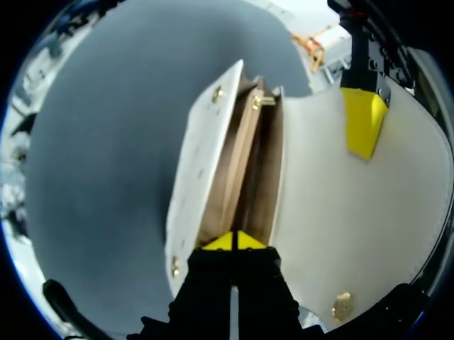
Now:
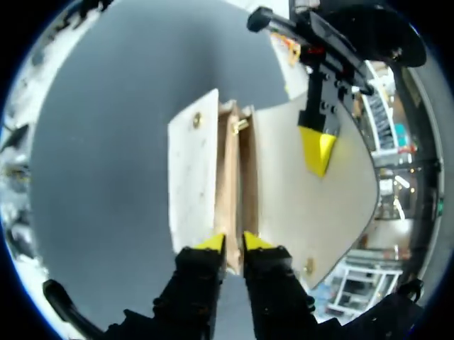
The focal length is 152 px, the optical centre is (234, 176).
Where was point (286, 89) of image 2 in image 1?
[310, 87]
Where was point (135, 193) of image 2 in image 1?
[126, 178]
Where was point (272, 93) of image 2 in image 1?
[295, 87]
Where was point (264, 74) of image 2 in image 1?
[287, 67]
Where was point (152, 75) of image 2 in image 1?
[163, 56]
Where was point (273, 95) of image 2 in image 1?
[297, 89]
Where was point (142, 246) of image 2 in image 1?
[129, 244]
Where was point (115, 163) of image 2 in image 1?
[110, 143]
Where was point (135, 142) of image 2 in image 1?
[134, 121]
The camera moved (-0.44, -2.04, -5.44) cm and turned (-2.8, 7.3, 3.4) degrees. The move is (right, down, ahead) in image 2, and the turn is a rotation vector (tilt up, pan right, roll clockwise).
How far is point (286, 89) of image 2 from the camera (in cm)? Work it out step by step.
In image 1: (310, 87)
Lens distortion: too large to triangulate
Depth by eye ≈ 45.4 cm
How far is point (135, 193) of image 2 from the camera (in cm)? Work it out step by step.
In image 1: (126, 178)
Lens distortion: too large to triangulate
Depth by eye ≈ 19.1 cm
